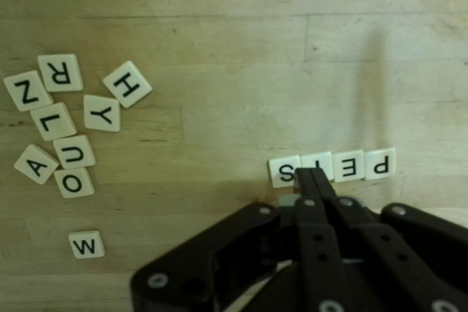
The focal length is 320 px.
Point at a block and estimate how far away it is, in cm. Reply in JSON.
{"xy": [127, 83], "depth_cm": 16.9}
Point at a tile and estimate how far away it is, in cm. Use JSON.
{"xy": [59, 67], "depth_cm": 16.5}
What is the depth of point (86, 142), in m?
0.18
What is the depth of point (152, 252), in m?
0.22
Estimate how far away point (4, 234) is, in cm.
20.8
